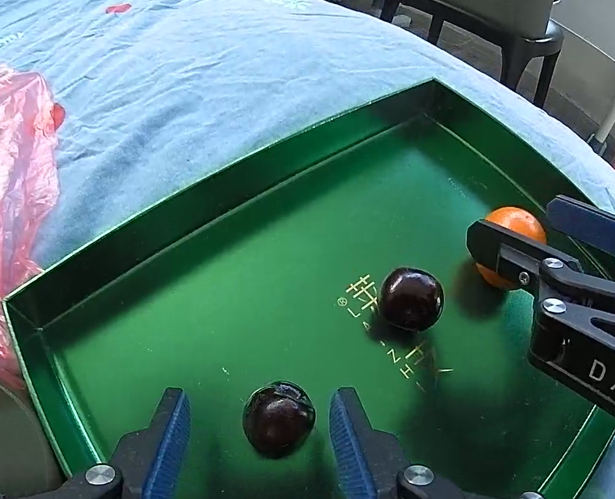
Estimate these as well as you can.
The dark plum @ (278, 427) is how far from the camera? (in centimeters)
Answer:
About 13.0 cm from the camera.
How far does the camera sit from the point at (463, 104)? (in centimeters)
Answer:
The camera is 24.9 cm from the point at (463, 104).
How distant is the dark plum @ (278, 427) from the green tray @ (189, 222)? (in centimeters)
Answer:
Roughly 11.4 cm.
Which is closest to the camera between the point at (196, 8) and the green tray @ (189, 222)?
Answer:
The green tray @ (189, 222) is the nearer one.
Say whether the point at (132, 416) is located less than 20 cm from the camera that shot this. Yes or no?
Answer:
Yes
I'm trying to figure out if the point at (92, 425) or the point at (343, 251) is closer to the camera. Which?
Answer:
Pretty sure it's the point at (92, 425).
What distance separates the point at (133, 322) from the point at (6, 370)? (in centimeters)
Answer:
Looks like 6.7 cm.
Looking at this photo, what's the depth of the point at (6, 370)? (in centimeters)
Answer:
Somewhere near 13.8 cm.
